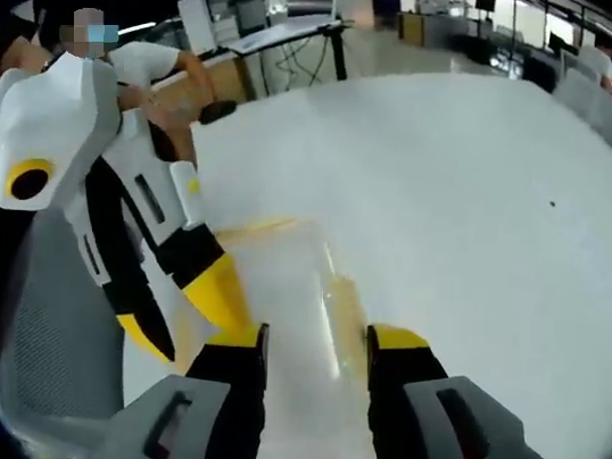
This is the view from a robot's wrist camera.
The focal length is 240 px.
### how far is it pixel x=258, y=15 to pixel x=255, y=108
[cm] Return JSON.
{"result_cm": 556.1}

### Is it more than 200 centimetres from the camera to pixel x=258, y=15? Return JSON.
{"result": true}

### Work out how far pixel x=208, y=32 is from the camera's viewpoint. [cm] Return JSON.
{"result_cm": 372.0}

### distance from pixel x=248, y=343 to pixel x=274, y=178? [cm] Return JSON.
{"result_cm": 25.4}

### Estimate how far from the lens pixel x=488, y=352 is. [cm] Return JSON.
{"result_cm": 13.8}

